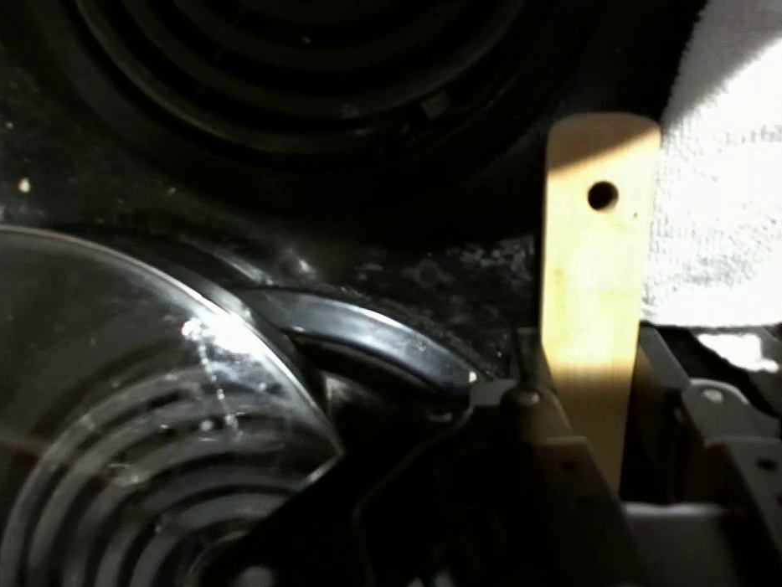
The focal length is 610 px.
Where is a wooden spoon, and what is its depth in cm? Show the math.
Pixel: (598, 277)
Edge pixels: (540, 292), (641, 304)
Apparent span = √((641 - 540)² + (304 - 292)²) = 102 px
True span ≈ 2.5 cm
Depth = focal length · true span / apparent span = 610 · 2.5 / 102 = 15.0 cm
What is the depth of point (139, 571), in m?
0.204
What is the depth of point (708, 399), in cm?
12.6
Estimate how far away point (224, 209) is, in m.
0.200
